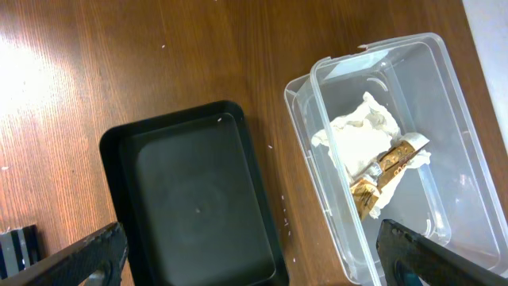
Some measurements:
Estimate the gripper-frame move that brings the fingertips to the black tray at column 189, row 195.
9.3 centimeters to the left, 15.4 centimeters down, 22.4 centimeters forward
